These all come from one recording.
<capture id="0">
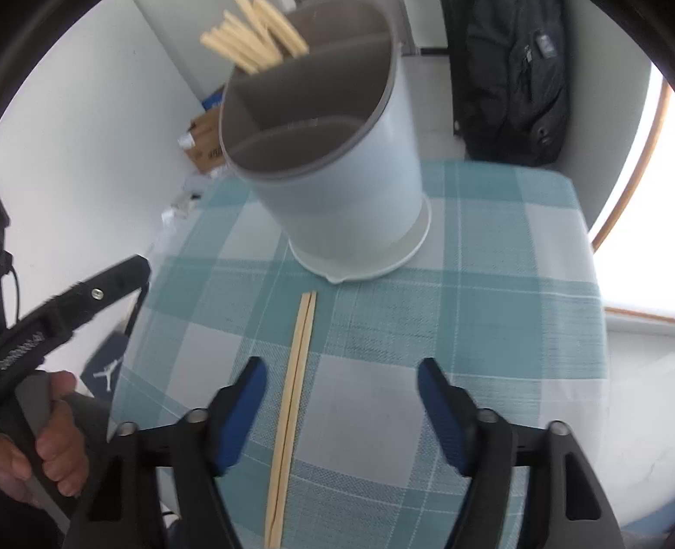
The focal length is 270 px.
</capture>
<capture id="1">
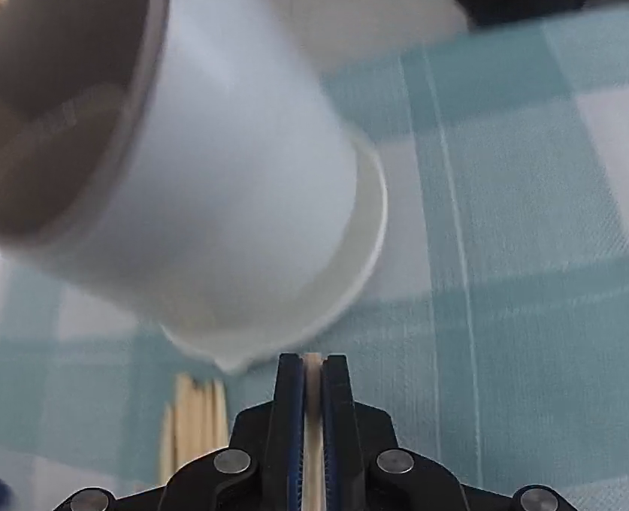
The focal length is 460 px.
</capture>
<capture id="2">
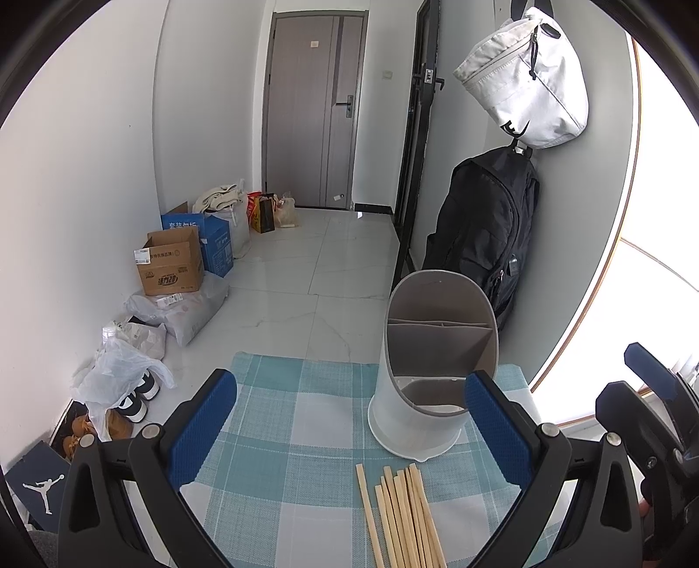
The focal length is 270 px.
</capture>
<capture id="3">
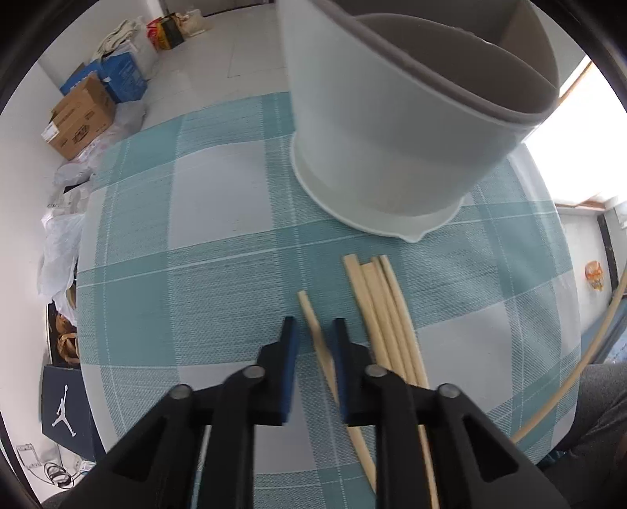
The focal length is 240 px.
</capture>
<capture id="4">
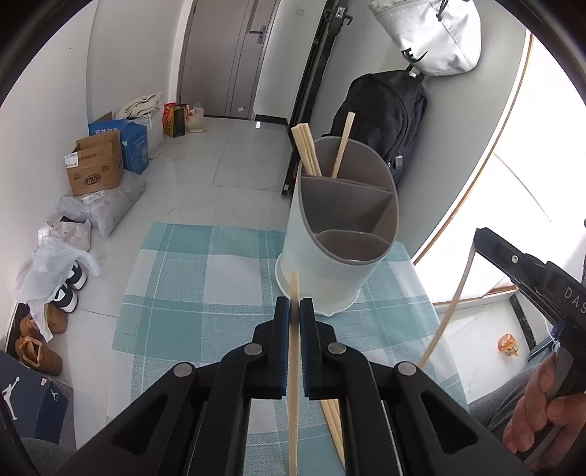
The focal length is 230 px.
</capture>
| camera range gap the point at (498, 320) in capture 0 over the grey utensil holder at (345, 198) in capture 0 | 2 centimetres |
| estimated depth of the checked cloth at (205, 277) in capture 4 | 27 centimetres |
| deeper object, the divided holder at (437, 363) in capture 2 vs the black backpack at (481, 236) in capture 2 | The black backpack |
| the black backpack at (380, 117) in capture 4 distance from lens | 38 centimetres |
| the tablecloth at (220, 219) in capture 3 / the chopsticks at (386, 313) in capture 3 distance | 11 centimetres |
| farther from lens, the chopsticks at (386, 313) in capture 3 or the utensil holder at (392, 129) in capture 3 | The chopsticks |
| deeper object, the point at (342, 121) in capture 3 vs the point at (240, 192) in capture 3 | The point at (240, 192) in capture 3 |
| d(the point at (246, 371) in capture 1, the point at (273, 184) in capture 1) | 9 centimetres |
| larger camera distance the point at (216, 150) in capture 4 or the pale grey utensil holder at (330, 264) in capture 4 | The point at (216, 150) in capture 4 |
